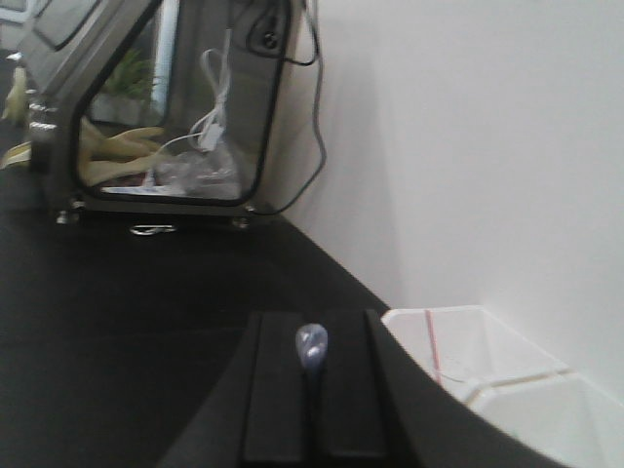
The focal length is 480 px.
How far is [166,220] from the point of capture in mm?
1025

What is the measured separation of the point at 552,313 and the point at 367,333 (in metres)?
0.642

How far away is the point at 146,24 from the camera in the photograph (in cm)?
85.1

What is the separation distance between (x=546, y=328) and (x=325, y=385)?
2.194 ft

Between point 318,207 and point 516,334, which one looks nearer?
point 516,334

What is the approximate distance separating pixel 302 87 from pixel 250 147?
0.243 meters

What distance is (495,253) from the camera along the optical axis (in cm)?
73.5

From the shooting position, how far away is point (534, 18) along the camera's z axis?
2.305 feet

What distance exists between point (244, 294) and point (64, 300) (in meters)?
0.275

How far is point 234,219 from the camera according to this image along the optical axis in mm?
1116

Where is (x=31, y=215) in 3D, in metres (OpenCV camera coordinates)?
(-0.533, -0.009, 0.921)

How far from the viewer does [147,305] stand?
0.734m

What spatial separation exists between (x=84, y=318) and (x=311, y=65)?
0.784 meters

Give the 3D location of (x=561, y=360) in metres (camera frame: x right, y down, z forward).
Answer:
(0.330, 0.186, 0.646)

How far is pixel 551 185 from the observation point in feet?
2.197

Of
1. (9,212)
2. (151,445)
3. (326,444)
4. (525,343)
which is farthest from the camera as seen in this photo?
(9,212)

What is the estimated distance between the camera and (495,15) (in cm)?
75.7

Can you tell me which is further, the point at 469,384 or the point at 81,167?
the point at 81,167

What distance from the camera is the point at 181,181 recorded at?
106.0 centimetres

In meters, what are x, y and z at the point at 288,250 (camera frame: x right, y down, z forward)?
(-0.055, 0.066, 1.069)

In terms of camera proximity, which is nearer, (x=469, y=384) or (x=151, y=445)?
(x=151, y=445)

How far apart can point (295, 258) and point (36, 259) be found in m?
0.481

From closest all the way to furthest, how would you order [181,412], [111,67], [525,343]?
[181,412] < [525,343] < [111,67]
